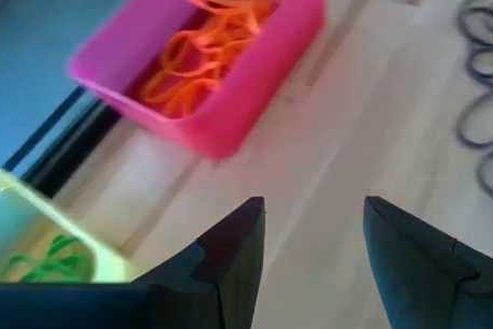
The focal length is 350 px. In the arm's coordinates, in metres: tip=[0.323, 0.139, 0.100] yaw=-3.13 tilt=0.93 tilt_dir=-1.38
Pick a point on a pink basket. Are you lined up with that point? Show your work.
Pink basket: at (114, 63)
Where the gripper would land if lowered straight down: (347, 284)
Error right in the image ≈ -0.164 m
Error up in the image ≈ 0.163 m
Image right, in the arm's axes = (cos(yaw), sin(yaw)) = (cos(-3.13), sin(-3.13)) = (-1.000, -0.012)
Image up, in the arm's axes = (-sin(yaw), cos(yaw)) = (0.012, -1.000)
Move = error right × image right + error up × image up = -0.164 × (-1.000, -0.012) + 0.163 × (0.012, -1.000) = (0.166, -0.161) m
Goal = tip + move = (0.323, 0.139) + (0.166, -0.161) = (0.489, -0.022) m
Length of the move = √(0.166² + (-0.161)²) = 0.231 m
Lined up (within 0.02 m)? 0.231 ≥ 0.02, so no
